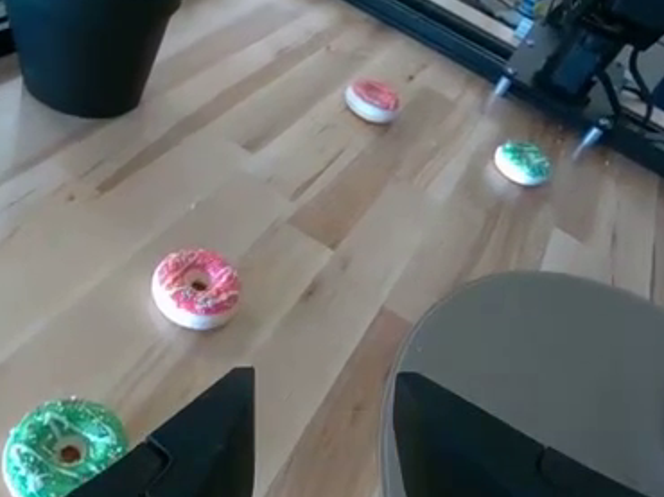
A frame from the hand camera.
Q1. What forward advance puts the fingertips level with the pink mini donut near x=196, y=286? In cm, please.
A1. 19.6 centimetres

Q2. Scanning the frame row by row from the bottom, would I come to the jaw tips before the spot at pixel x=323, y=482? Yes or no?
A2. No

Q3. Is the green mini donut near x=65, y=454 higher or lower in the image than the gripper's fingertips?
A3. Lower

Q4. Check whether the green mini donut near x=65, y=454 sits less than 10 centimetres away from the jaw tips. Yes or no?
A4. No

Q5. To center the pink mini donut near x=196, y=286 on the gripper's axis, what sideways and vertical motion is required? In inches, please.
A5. 2.3 inches left; 1.7 inches down

